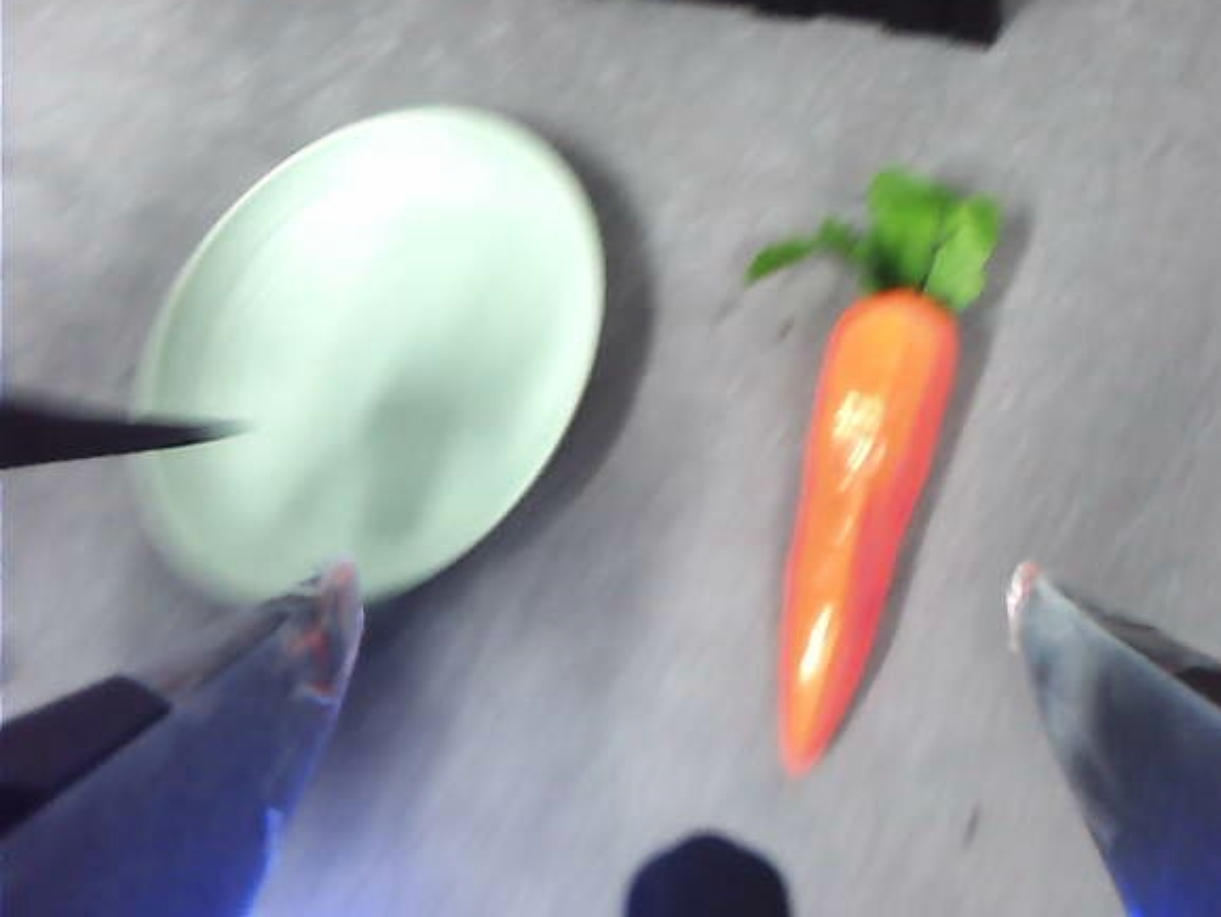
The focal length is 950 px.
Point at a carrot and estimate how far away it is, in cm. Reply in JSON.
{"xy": [890, 368], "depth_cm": 28.7}
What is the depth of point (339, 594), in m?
0.118
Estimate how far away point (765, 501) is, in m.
0.322
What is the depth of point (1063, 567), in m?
0.287
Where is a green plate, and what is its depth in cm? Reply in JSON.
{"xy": [387, 309], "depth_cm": 39.8}
